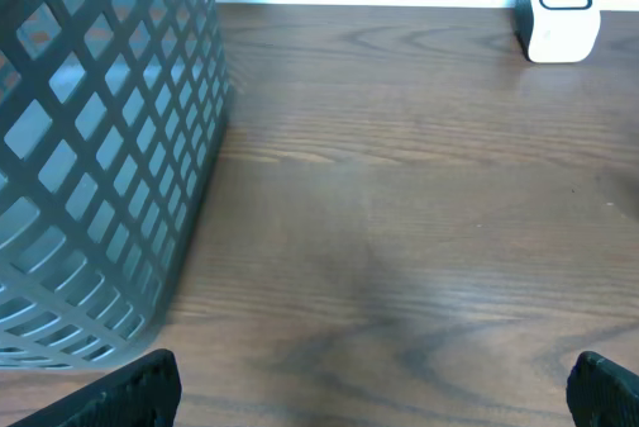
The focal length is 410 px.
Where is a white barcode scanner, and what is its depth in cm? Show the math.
Location: (558, 23)
Edges: (516, 31), (597, 31)
Size in pixels = 597 - 516 = 81 px
Actual size ~ 10.5 cm
Distance from the camera = focal length * actual size / size in pixels = 410 * 10.5 / 81 = 53.1 cm
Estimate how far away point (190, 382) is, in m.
0.316
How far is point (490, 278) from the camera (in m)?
0.374
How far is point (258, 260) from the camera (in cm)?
37.8
